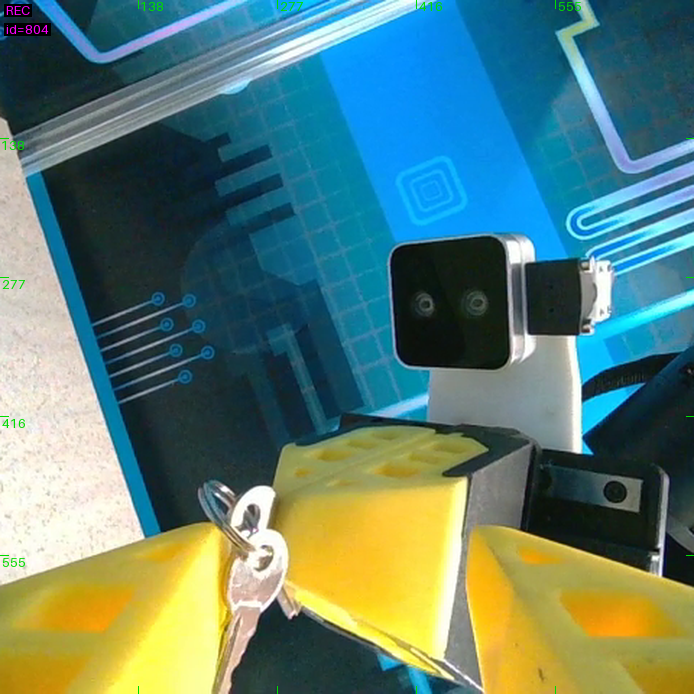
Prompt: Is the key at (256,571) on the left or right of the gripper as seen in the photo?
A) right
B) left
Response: B)

